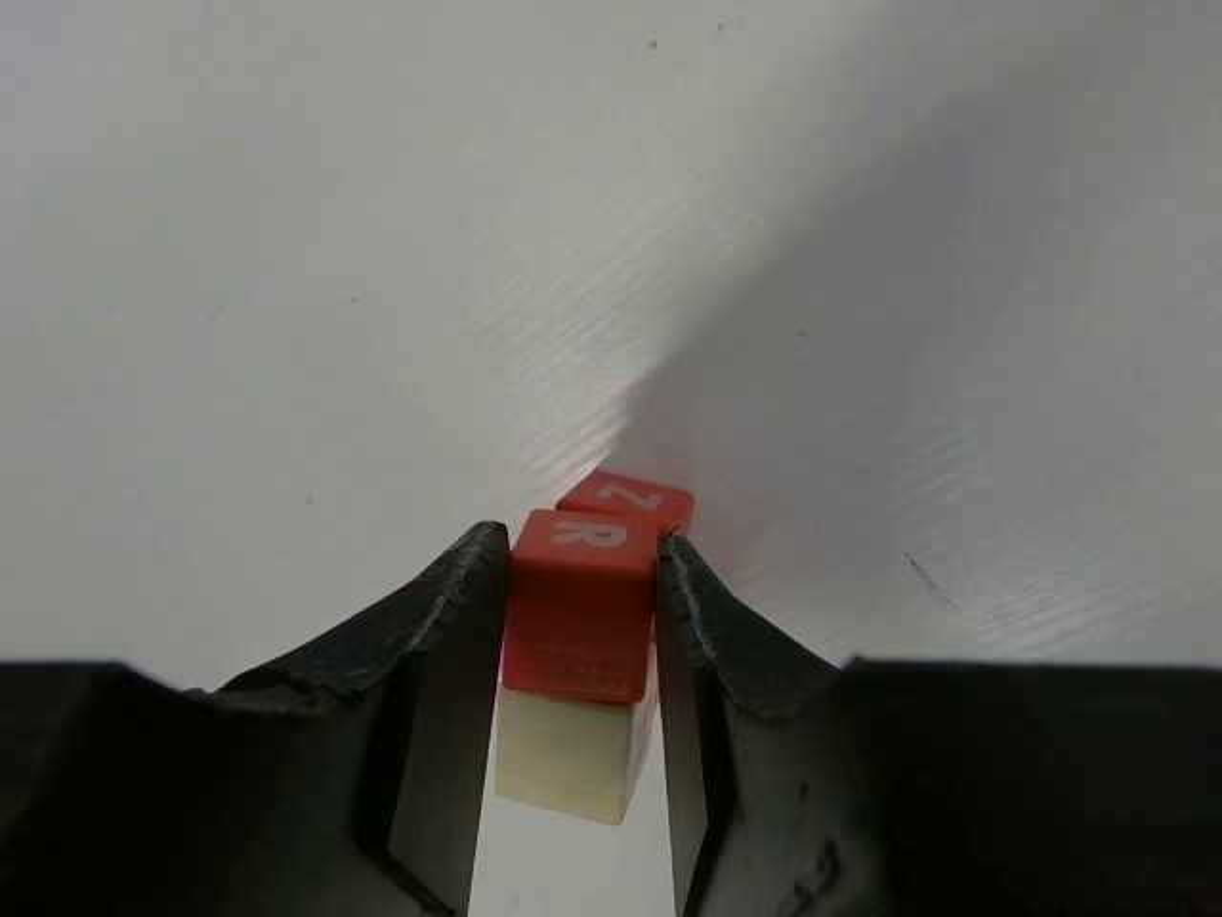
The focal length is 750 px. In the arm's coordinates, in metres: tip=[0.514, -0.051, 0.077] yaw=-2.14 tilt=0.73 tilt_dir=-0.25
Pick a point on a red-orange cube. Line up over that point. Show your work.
Red-orange cube: at (579, 616)
Where the gripper would land: (580, 549)
Offset right in the picture ~ 0.001 m
Offset up in the picture ~ -0.011 m
Picture right, in the arm's axes = (cos(yaw), sin(yaw)) = (cos(-2.14), sin(-2.14)) = (-0.539, -0.842)
Picture up, in the arm's axes = (-sin(yaw), cos(yaw)) = (0.842, -0.539)
Move = offset right * picture right + offset up * picture up = 0.001 * (-0.539, -0.842) + (-0.011) * (0.842, -0.539) = (-0.010, 0.005) m
Goal = tip + move = (0.514, -0.051) + (-0.010, 0.005) = (0.504, -0.046) m
Distance to move = sqrt((-0.010)**2 + 0.005**2) = 0.011 m
Lined up before moving (within 0.02 m)? 0.011 < 0.02, so yes
